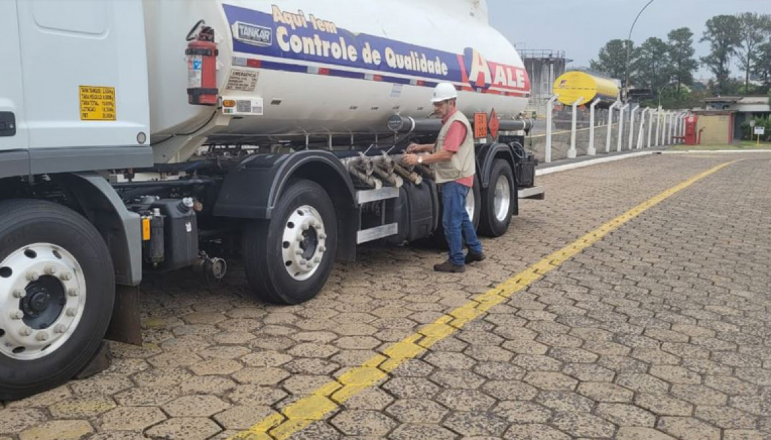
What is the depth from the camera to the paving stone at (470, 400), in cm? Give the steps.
Edges: (437, 400), (495, 400)
Real span parallel to the image plane ~ 31.0 cm
Span in pixels = 495 - 437 = 58 px
Focal length ~ 720 px
Distance = focal length * real span / span in pixels = 720 * 31.0 / 58 = 384.8 cm
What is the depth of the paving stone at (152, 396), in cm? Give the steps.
Edges: (118, 395), (179, 395)
Real span parallel to the image plane ~ 32.4 cm
Span in pixels = 179 - 118 = 61 px
Distance = focal length * real span / span in pixels = 720 * 32.4 / 61 = 382.4 cm
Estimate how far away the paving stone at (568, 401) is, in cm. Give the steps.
Edges: (536, 400), (593, 401)
Real span parallel to the image plane ~ 30.4 cm
Span in pixels = sqrt((593 - 536)**2 + (401 - 400)**2) = 57 px
Distance = focal length * real span / span in pixels = 720 * 30.4 / 57 = 384.0 cm
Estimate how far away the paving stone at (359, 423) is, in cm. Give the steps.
Edges: (330, 421), (393, 427)
Real span parallel to the image plane ~ 31.5 cm
Span in pixels = sqrt((393 - 330)**2 + (427 - 421)**2) = 63 px
Distance = focal length * real span / span in pixels = 720 * 31.5 / 63 = 360.0 cm
